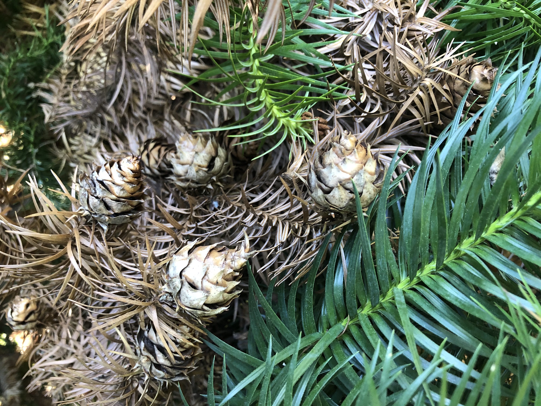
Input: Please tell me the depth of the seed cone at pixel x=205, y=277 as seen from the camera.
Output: 5.4 inches
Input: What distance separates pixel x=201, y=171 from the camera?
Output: 7.0 inches
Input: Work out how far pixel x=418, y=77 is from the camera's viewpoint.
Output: 6.2 inches
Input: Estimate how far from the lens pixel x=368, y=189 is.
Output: 5.2 inches
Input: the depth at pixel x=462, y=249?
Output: 4.8 inches
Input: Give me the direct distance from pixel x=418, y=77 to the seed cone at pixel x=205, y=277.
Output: 4.9 inches
